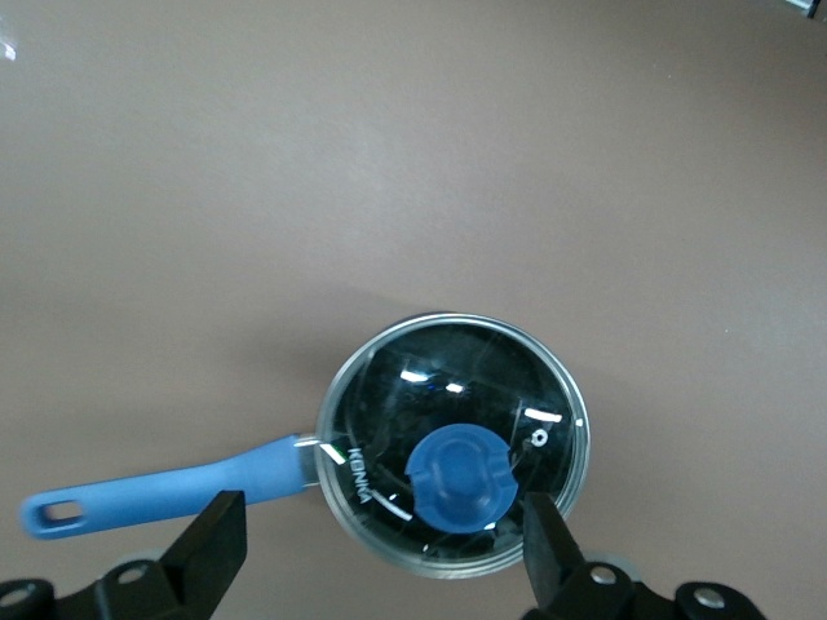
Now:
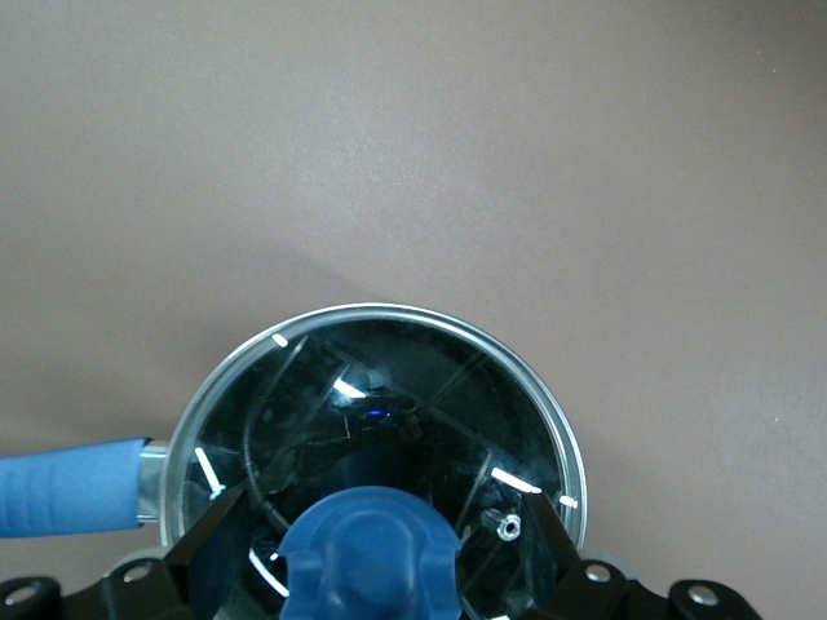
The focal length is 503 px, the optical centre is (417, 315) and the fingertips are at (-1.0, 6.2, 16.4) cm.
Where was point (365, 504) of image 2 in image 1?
[449, 436]
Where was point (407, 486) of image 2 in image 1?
[471, 421]
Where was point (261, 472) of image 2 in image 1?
[370, 443]
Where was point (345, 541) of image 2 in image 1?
[442, 460]
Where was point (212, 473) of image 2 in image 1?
[334, 452]
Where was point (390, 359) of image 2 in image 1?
[441, 350]
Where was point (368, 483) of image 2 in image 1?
[448, 424]
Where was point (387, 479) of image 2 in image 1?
[457, 420]
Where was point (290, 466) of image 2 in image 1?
[388, 435]
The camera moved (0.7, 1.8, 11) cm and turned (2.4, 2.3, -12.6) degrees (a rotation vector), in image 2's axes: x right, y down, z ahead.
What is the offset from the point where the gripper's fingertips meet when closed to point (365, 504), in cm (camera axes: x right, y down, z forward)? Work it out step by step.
In image 1: (449, 436)
Lens distortion: small
Without the rotation = (449, 436) rotated by (-2.4, -2.3, 12.6) degrees = (399, 460)
Shift in y = 460 - 504 = -44 px
Pixels from centre = 460 - 315 = 145 px
Depth = (focal length * move down - pixels from centre * move ahead) / shift = (503 * 1.8 - 145 * 11) / (-44) = (905.4 - 1595) / (-44) = -689.6 / (-44) = 15.7 cm
Right of the camera = (x - centre x) * depth / focal length = (365 - 417) * 15.7 / 503 = -1.6 cm
Down from the camera = (y - centre y) * depth / focal length = (504 - 315) * 15.7 / 503 = 5.9 cm
From the fingertips = (right, down, depth) - fingertips = (-1.6, 5.9, 15.7) - (-1.0, 6.2, 16.4) = (-0.6, -0.3, -0.7) cm
Between the fingers? yes
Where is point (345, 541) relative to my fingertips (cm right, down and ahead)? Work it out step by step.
In image 1: (442, 460)
Lens distortion: small
Without the rotation = (442, 460) rotated by (-2.4, -2.3, 12.6) degrees = (387, 483)
Shift in y = 483 - 541 = -58 px
Pixels from centre = 483 - 315 = 168 px
Depth = (focal length * move down - pixels from centre * move ahead) / shift = (503 * 1.8 - 168 * 11) / (-58) = (905.4 - 1848) / (-58) = -942.6 / (-58) = 16.3 cm
Right of the camera = (x - centre x) * depth / focal length = (345 - 417) * 16.3 / 503 = -2.3 cm
Down from the camera = (y - centre y) * depth / focal length = (541 - 315) * 16.3 / 503 = 7.3 cm
From the fingertips = (right, down, depth) - fingertips = (-2.3, 7.3, 16.3) - (-1.0, 6.2, 16.4) = (-1.3, 1.1, -0.1) cm
Between the fingers? maybe
